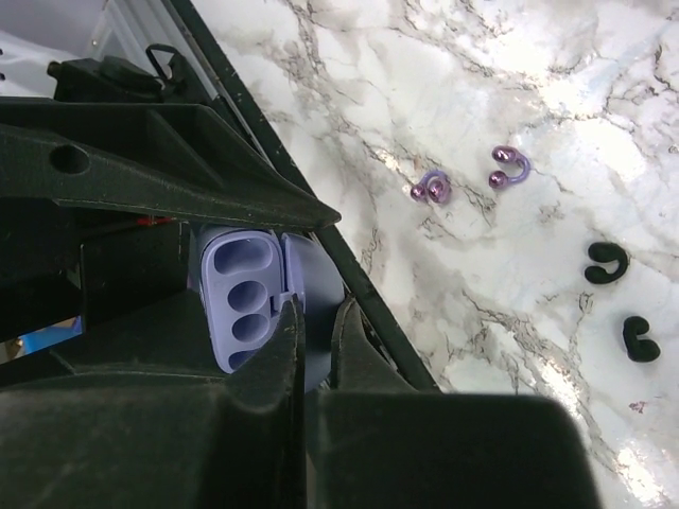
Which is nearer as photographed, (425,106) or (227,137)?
(227,137)

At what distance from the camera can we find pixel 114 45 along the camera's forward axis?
0.574 meters

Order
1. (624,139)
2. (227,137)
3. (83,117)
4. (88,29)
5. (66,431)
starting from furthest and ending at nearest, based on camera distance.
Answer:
(88,29) > (624,139) > (227,137) > (83,117) > (66,431)

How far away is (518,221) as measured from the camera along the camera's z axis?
11.36 inches

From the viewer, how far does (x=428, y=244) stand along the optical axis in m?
0.326

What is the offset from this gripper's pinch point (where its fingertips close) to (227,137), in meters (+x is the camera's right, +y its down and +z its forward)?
(-0.038, -0.066, 0.011)

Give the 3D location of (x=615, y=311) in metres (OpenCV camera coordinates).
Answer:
(0.171, 0.034, 0.258)

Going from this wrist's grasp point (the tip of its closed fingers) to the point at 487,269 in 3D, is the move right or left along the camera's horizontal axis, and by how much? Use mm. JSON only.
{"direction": "right", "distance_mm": 111}

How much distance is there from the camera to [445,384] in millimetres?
321

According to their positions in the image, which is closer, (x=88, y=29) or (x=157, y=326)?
(x=157, y=326)

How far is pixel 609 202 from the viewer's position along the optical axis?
0.846 feet

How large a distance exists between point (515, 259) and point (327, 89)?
0.221m

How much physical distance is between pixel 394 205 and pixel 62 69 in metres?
0.289

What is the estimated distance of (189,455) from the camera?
31mm

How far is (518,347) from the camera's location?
0.954ft

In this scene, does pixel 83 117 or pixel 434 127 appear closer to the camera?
pixel 83 117

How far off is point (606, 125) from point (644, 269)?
9.2 cm

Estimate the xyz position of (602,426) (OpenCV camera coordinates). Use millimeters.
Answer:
(166, 109, 263)

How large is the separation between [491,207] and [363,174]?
11.3 cm

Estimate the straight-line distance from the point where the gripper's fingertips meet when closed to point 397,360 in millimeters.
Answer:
215

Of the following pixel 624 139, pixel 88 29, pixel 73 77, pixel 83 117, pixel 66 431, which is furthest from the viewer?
pixel 88 29

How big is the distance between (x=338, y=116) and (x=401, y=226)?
11.7cm

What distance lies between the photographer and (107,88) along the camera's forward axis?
0.325m

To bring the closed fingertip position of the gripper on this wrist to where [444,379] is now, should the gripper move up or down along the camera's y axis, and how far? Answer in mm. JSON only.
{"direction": "down", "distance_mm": 75}

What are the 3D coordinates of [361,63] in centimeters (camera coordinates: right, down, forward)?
(1.6, -16.6, 35.5)

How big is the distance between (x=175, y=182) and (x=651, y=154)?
0.267 metres

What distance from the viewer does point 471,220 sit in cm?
30.7
